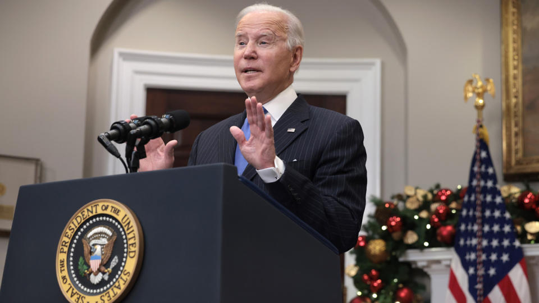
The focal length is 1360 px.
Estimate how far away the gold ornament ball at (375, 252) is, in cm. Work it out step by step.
Edge pixels: (377, 238), (377, 263)
Actual span across the line of sight ≈ 15.4 cm
Span in the image = 263 - 238 = 25 px
Depth = focal length × actual span / span in the image = 1360 × 15.4 / 25 = 837.8 cm
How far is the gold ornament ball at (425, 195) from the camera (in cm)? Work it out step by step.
Edge pixels: (415, 195), (432, 195)
Actual span across the line of sight ≈ 10.8 cm
Span in the image = 432 - 415 = 17 px
Depth = focal length × actual span / span in the image = 1360 × 10.8 / 17 = 864.0 cm
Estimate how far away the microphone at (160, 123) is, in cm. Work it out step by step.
Edge pixels: (122, 134), (190, 121)
Actual span across the line of sight ≈ 15.3 cm
Span in the image = √((190 - 122)² + (134 - 121)²) = 69 px
Depth = focal length × actual span / span in the image = 1360 × 15.3 / 69 = 301.6 cm
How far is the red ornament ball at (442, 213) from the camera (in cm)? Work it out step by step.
Edge pixels: (445, 204), (439, 219)
Actual span across the line of sight ≈ 9.8 cm
Span in the image = √((445 - 439)² + (219 - 204)²) = 16 px
Depth = focal length × actual span / span in the image = 1360 × 9.8 / 16 = 833.0 cm
